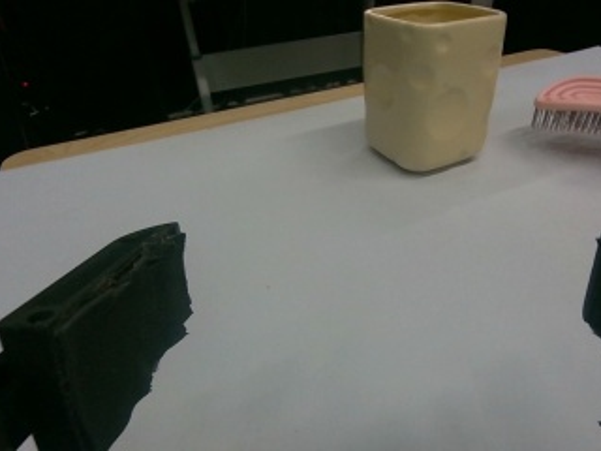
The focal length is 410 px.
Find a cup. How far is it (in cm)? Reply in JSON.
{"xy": [431, 40], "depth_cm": 26.1}
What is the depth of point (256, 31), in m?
1.68
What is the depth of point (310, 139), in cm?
38.7
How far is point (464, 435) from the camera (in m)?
0.16
